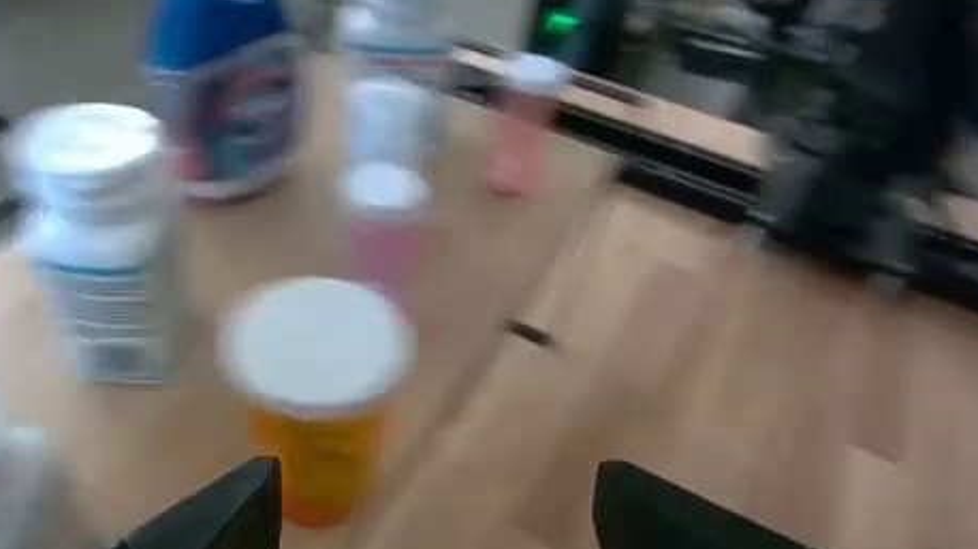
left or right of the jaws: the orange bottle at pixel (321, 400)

left

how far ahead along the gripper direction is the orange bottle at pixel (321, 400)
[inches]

2.2in

